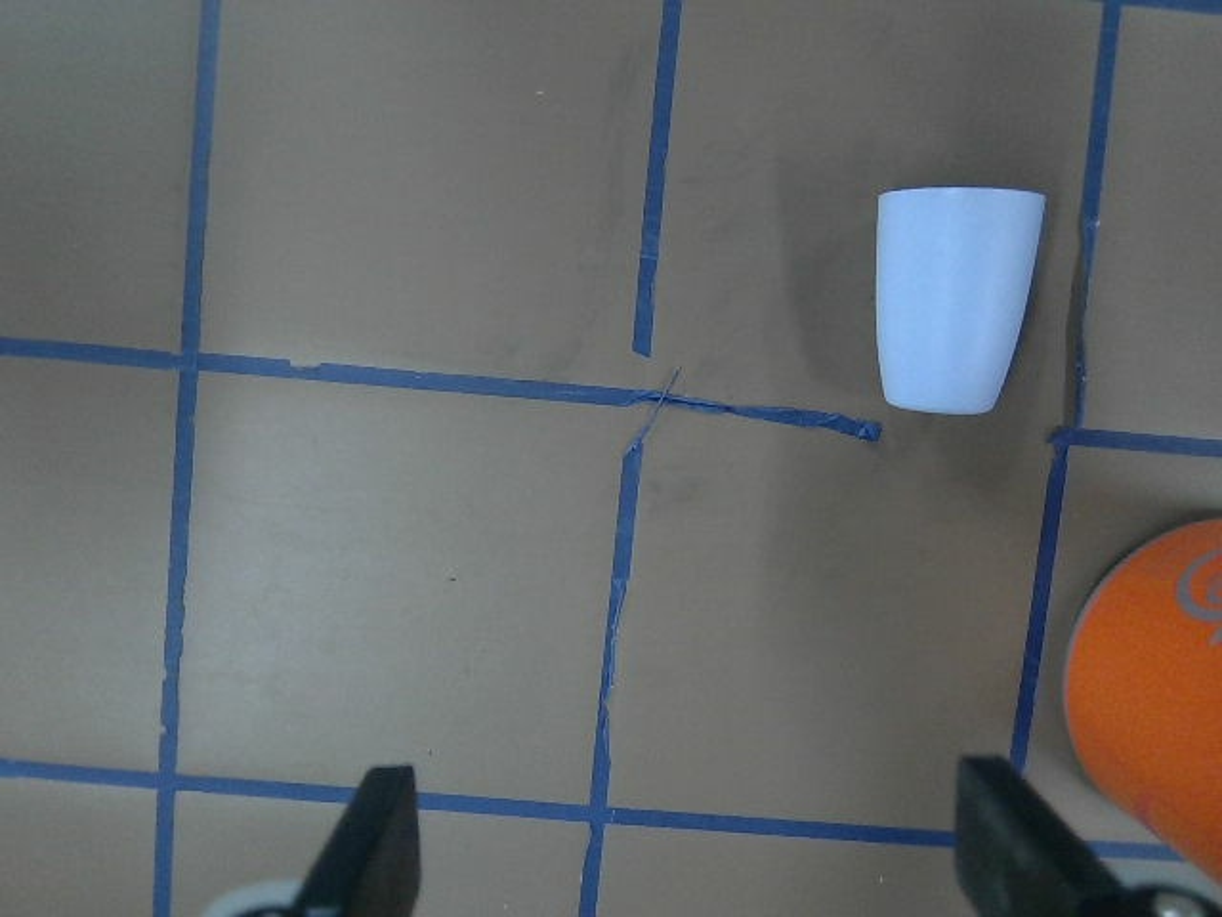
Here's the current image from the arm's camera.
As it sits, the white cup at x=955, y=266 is 2.9 inches tall.
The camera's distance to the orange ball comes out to 16.8 inches.
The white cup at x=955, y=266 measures 2.7 inches across.
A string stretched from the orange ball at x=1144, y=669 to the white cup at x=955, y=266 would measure 8.5 inches.
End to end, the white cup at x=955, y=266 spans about 4.2 inches.
